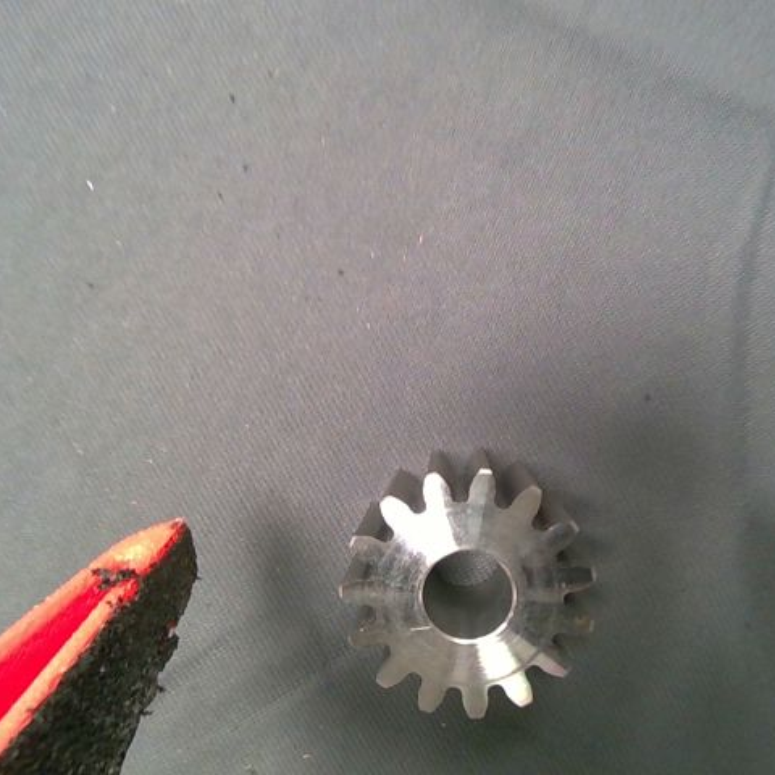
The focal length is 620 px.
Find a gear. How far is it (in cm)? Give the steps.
Location: (460, 585)
Opposite edges: (362, 524), (556, 637)
Size in the image = sqrt((556 - 362)**2 + (637 - 524)**2) = 225 px
Physical size ~ 3.9 cm
Distance = focal length * physical size / size in the image = 620 * 3.9 / 225 = 10.7 cm
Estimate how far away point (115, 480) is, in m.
0.125
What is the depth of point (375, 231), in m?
0.124
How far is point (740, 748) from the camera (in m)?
0.128
